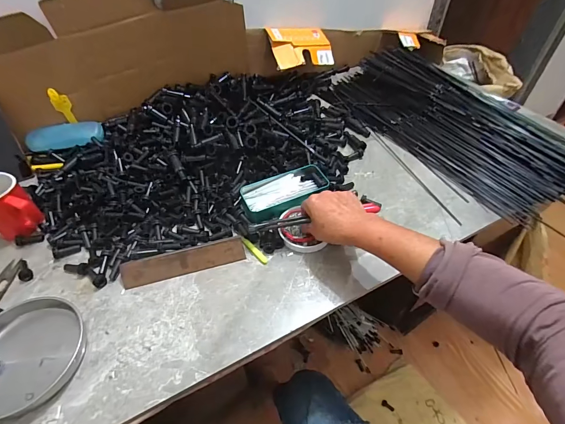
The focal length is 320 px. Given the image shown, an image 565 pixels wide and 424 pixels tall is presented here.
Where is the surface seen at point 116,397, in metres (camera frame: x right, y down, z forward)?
(-0.198, 0.221, 0.374)

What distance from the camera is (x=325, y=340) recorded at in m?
1.207

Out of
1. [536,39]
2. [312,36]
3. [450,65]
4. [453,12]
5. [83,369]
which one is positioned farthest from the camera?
[453,12]

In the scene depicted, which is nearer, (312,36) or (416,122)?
(416,122)

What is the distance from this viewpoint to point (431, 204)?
0.587 m

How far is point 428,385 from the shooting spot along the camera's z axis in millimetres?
1083

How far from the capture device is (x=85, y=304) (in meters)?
0.453

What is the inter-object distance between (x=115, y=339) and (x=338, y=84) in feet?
2.602

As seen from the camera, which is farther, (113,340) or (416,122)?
(416,122)

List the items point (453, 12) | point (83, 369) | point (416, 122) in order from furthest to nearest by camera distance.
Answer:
point (453, 12), point (416, 122), point (83, 369)

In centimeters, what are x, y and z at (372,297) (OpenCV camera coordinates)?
(35.3, 33.6, 125.2)

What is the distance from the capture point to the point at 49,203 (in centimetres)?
57.6

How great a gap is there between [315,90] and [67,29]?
581mm

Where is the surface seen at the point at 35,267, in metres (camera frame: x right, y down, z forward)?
(-0.393, 0.088, 0.497)

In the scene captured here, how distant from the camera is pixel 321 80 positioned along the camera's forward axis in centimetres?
93.1

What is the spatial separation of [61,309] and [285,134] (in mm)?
501

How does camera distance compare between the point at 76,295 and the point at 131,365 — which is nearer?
the point at 131,365

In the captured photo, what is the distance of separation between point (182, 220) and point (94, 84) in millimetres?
431

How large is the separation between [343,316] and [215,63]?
38.69 inches

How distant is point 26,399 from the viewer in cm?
37.5

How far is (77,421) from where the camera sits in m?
0.359

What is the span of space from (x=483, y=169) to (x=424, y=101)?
0.718 feet

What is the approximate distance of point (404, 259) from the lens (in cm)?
35.8
